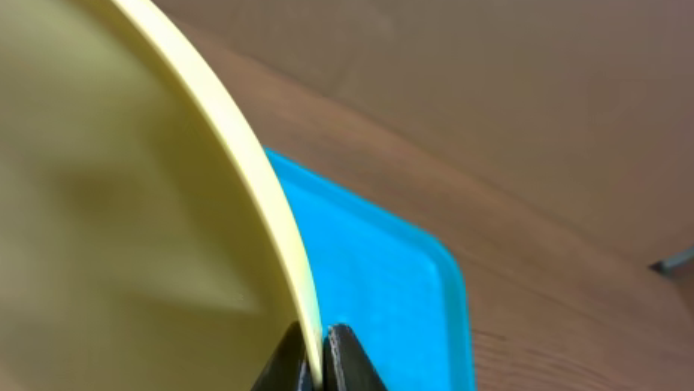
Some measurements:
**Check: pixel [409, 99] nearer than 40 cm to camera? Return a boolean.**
false

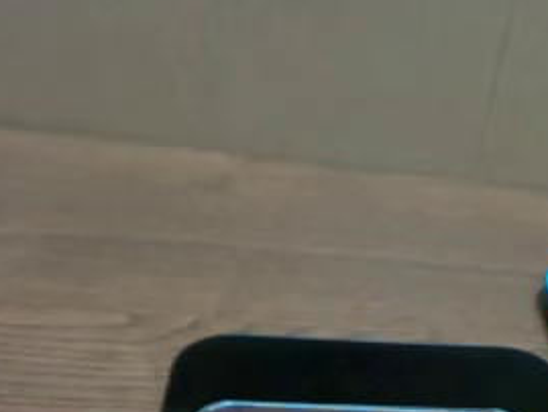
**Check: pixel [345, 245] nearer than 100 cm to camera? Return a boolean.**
true

